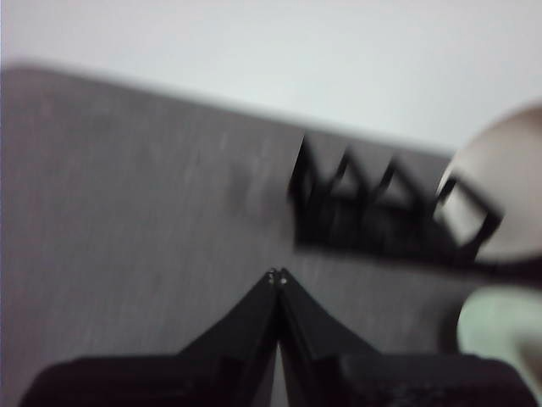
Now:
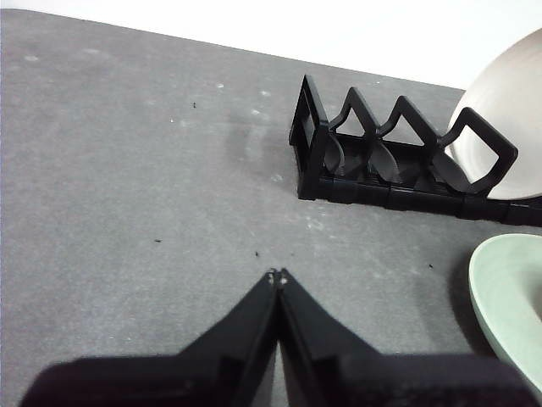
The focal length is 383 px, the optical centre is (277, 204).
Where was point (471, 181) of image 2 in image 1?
[459, 239]
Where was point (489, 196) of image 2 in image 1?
[478, 254]
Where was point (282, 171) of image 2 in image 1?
[280, 222]
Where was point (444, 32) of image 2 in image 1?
[433, 100]
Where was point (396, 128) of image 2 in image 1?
[389, 187]
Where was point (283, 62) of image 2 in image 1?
[283, 121]
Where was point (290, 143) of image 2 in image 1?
[289, 196]
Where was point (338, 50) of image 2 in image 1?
[334, 112]
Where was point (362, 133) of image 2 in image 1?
[356, 190]
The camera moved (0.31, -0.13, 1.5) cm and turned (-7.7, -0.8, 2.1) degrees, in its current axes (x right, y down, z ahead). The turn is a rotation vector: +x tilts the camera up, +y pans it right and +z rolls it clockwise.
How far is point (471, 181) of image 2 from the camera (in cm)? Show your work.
Same point in image 1: (459, 239)
Lens distortion: small
With the camera's turn undone = (459, 239) rotated by (7.7, 0.8, -2.1) degrees = (465, 181)
Disparity in x = 465 - 471 = -6 px, too small to triangulate
Estimated depth ≈ 40.5 cm
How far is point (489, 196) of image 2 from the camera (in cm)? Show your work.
Same point in image 1: (478, 254)
Lens distortion: small
With the camera's turn undone = (478, 254) rotated by (7.7, 0.8, -2.1) degrees = (484, 195)
Disparity in x = 484 - 489 = -5 px, too small to triangulate
Estimated depth ≈ 37.9 cm
